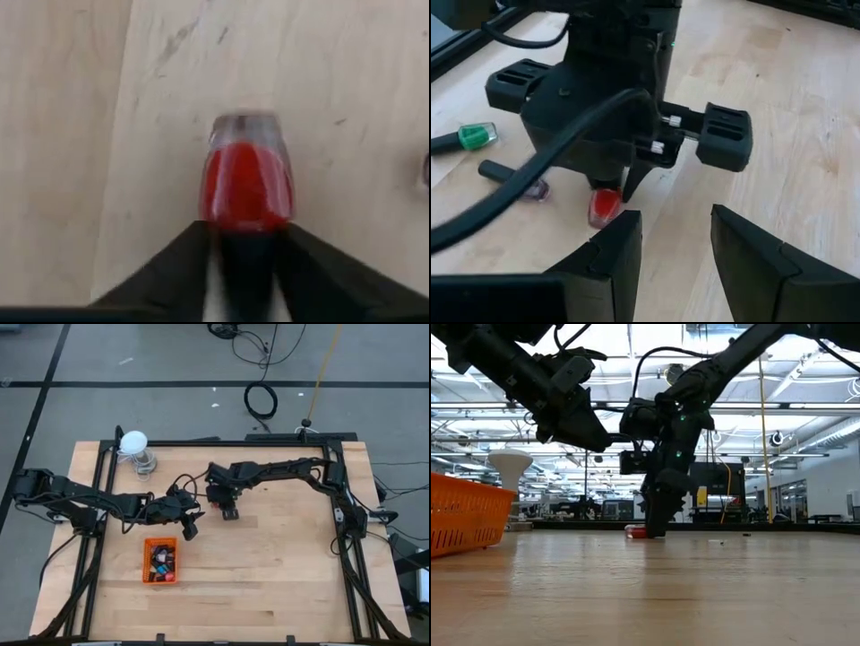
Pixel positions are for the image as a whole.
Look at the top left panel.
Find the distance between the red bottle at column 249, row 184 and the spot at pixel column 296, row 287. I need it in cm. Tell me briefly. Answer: 2.7 cm or so.
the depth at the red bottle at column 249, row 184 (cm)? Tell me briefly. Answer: Close to 8.7 cm.
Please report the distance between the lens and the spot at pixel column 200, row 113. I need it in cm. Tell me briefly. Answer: Somewhere near 7.8 cm.
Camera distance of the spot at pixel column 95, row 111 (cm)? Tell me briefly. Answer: It's roughly 7.8 cm from the lens.
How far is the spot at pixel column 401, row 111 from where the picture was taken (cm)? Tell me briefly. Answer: Close to 7.9 cm.
